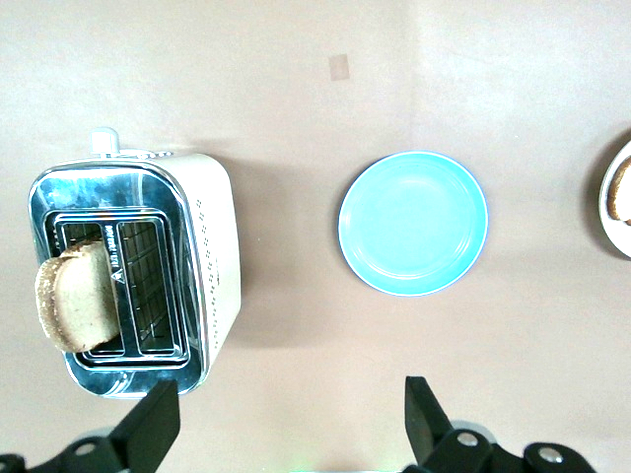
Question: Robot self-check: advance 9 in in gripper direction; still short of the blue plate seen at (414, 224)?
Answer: yes

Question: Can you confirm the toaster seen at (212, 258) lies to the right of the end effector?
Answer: no

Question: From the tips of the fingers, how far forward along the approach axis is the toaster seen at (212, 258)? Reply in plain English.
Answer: I'd say 10.0 in.

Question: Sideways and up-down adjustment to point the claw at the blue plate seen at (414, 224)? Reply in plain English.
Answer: You'd go 5.6 in to the right and 2.1 in up.

